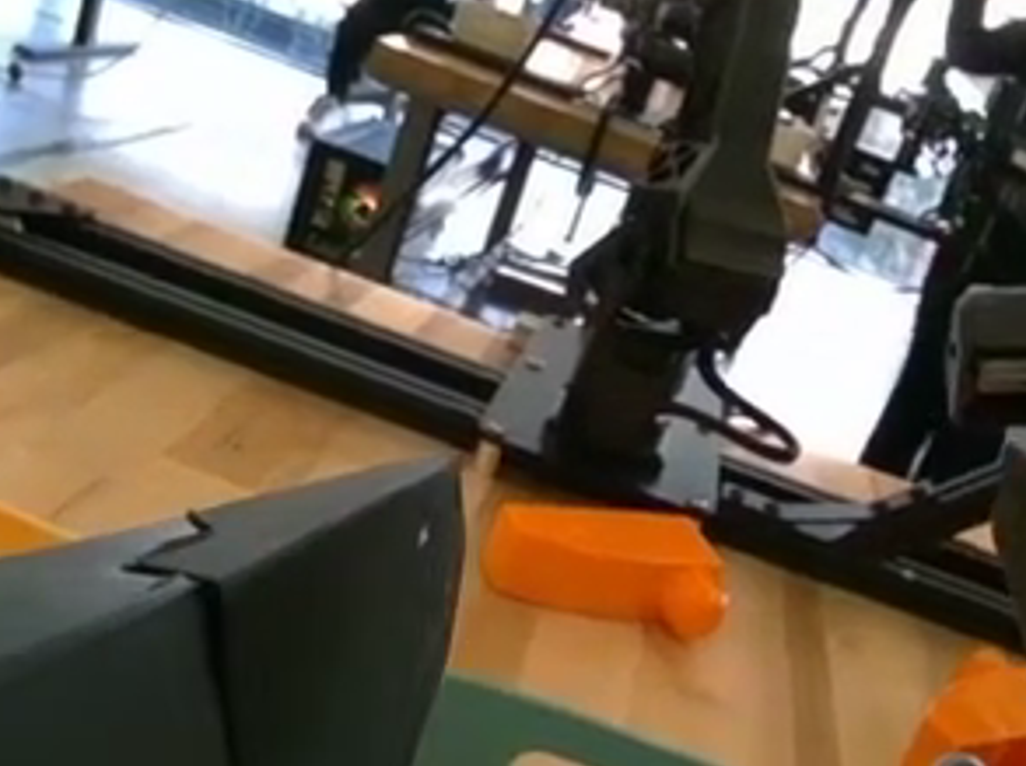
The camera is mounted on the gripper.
Width of the orange block seen at x=600, y=564 please. Give it in m.
0.048m
Can you tell how far the orange block seen at x=600, y=564 is from the camera? Give it in m.
0.485m
What's the biggest dimension of the orange block seen at x=600, y=564? Give it in m.
0.105m
